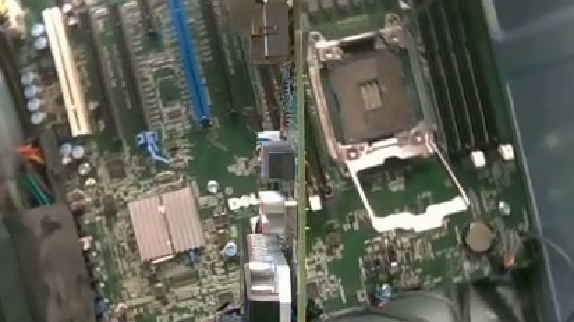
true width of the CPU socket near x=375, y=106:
0.08 metres.
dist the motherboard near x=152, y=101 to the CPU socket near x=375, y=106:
0.15 metres.
